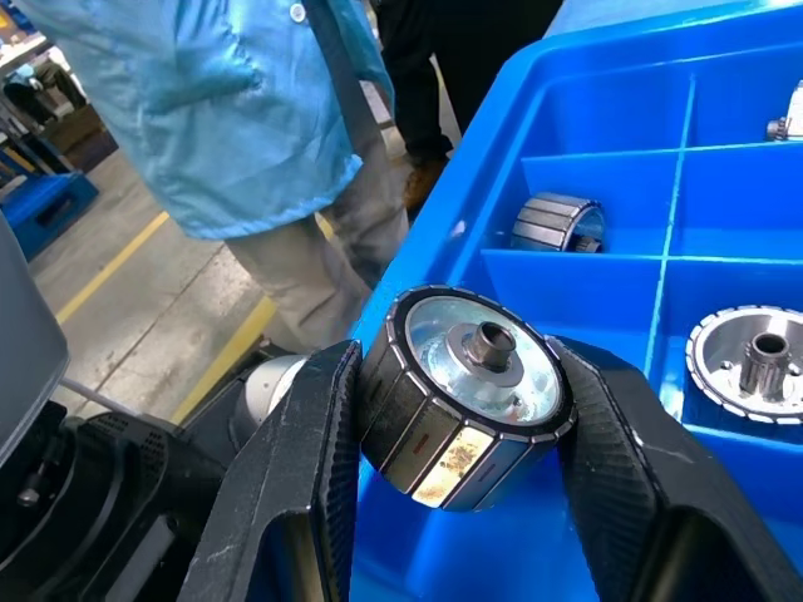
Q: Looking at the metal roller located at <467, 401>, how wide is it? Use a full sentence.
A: The span of the metal roller located at <467, 401> from edge to edge is 3.2 cm.
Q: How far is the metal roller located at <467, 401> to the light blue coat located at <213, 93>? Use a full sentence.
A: As the crow flies, the metal roller located at <467, 401> to the light blue coat located at <213, 93> is 58.2 cm.
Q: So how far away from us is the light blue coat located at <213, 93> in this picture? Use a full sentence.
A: The distance between the camera and the light blue coat located at <213, 93> comes out to 55.5 cm.
